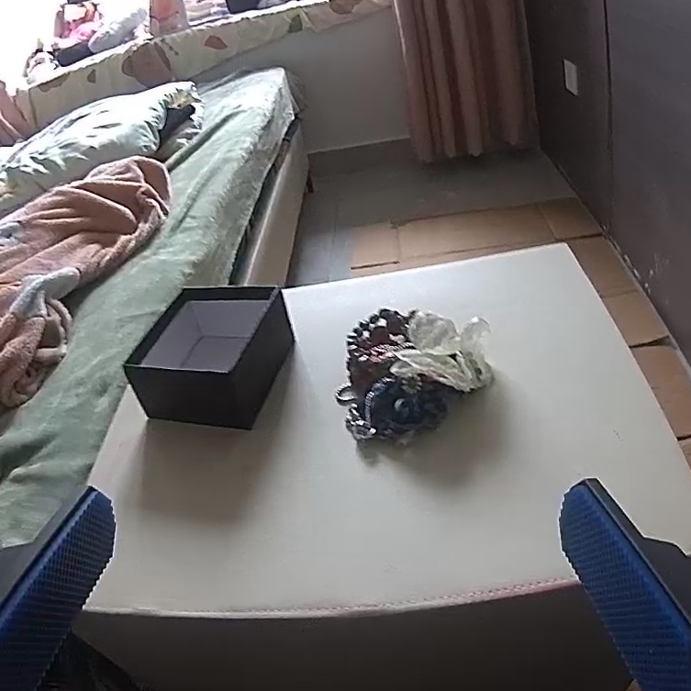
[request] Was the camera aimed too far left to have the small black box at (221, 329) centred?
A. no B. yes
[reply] A.
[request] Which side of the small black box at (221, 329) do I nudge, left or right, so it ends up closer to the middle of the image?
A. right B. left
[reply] B.
